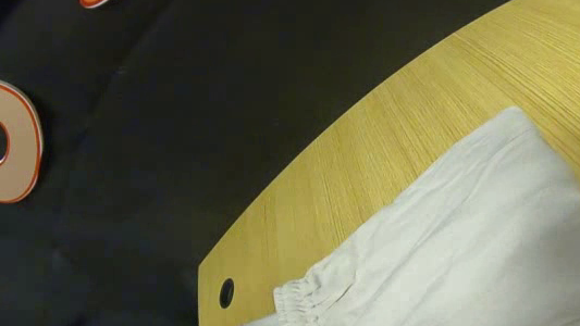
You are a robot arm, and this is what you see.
Of the spot at pixel (239, 125) and the spot at pixel (380, 240), the more remote from the camera is the spot at pixel (239, 125).
The z-distance from the camera to the spot at pixel (535, 207) is 165 millimetres.
In this photo, of the spot at pixel (473, 178) and the spot at pixel (506, 272), the more distant one is the spot at pixel (473, 178).
The spot at pixel (473, 178) and the spot at pixel (264, 280) sit about 388 millimetres from each other.
The spot at pixel (264, 280) and the spot at pixel (424, 101) differ in depth, and the closer of them is the spot at pixel (424, 101).
